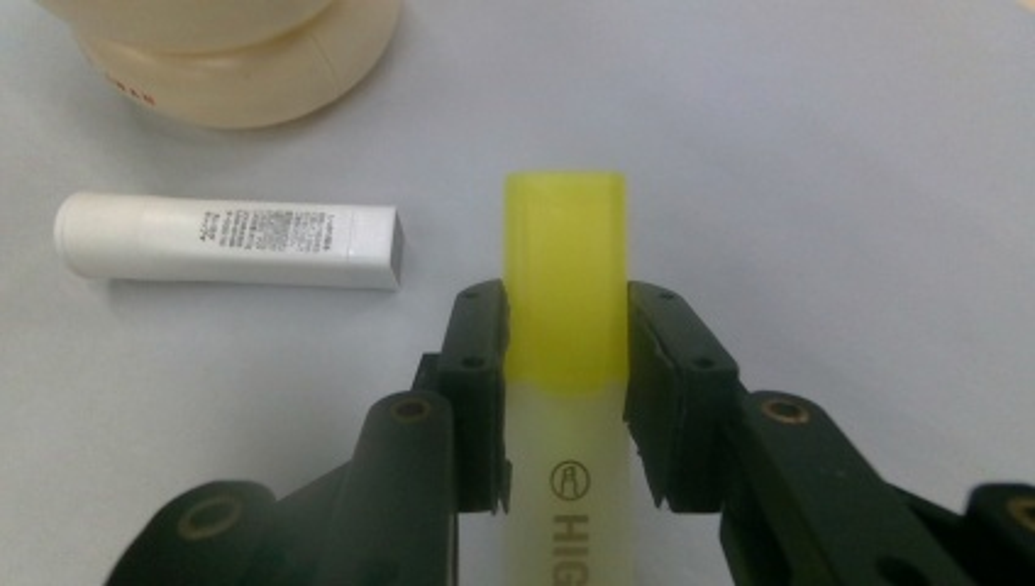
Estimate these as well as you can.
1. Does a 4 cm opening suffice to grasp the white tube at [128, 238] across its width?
yes
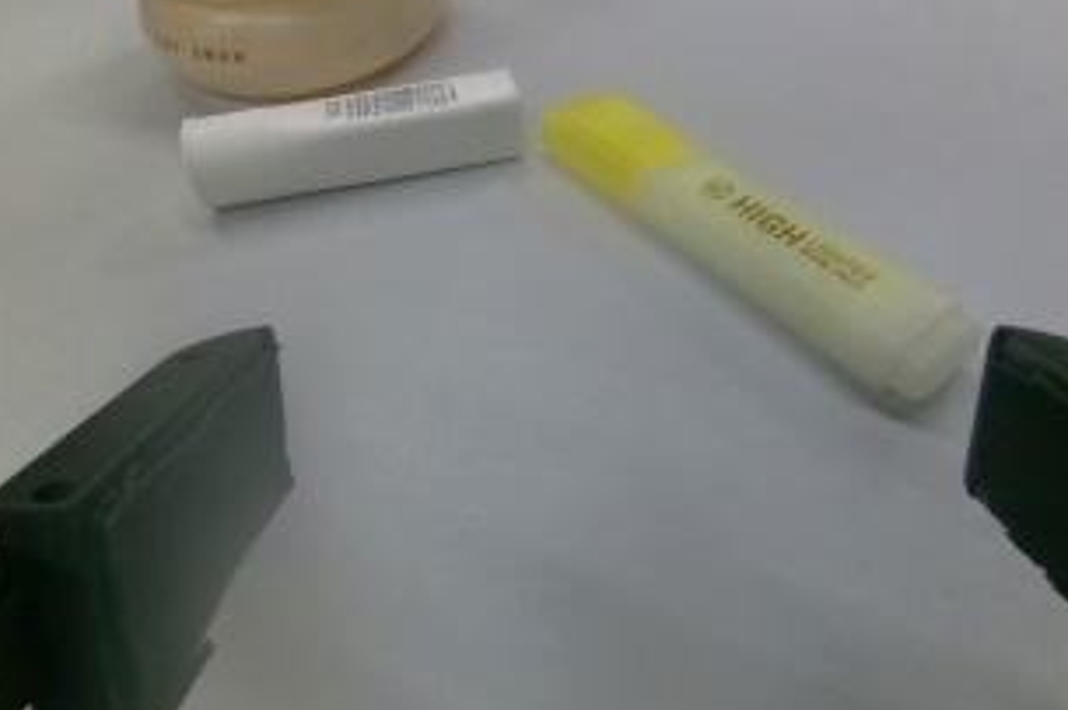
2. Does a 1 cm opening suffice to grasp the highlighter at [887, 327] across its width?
no
